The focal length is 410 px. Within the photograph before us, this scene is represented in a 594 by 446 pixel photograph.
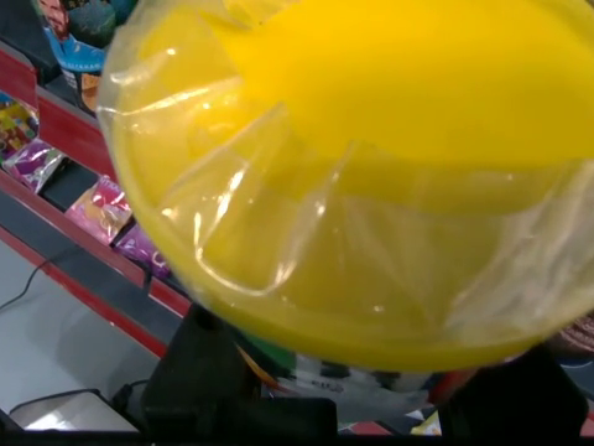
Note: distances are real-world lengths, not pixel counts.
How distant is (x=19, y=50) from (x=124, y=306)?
0.810 meters

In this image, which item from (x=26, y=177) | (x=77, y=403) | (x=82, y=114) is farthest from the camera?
(x=77, y=403)

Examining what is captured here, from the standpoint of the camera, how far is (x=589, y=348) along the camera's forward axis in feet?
0.759

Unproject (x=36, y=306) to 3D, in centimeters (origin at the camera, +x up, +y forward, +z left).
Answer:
(-23.2, 114.2, 72.1)

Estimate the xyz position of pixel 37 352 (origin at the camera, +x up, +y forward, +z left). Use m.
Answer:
(-0.342, 1.090, 0.685)

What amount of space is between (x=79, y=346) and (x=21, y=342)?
15.6 cm

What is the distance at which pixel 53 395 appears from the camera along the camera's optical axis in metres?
1.041

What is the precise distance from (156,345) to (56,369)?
284 millimetres

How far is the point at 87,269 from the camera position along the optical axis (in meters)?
1.096

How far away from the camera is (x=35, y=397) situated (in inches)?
41.00

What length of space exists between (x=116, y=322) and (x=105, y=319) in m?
0.055

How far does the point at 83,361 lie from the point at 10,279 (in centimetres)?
33.7

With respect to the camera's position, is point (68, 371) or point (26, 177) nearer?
point (26, 177)

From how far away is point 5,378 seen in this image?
3.478 feet

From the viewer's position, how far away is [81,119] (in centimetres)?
33.4

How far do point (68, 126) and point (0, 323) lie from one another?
3.452 ft

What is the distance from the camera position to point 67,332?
111.3 cm

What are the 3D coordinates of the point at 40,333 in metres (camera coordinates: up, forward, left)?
(-0.299, 1.111, 0.692)

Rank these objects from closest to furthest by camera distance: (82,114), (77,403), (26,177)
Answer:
(82,114) < (26,177) < (77,403)

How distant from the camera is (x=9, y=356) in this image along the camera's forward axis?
3.557ft

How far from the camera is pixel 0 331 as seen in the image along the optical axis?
1113 mm

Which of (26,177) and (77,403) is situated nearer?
(26,177)

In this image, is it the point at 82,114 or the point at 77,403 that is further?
the point at 77,403
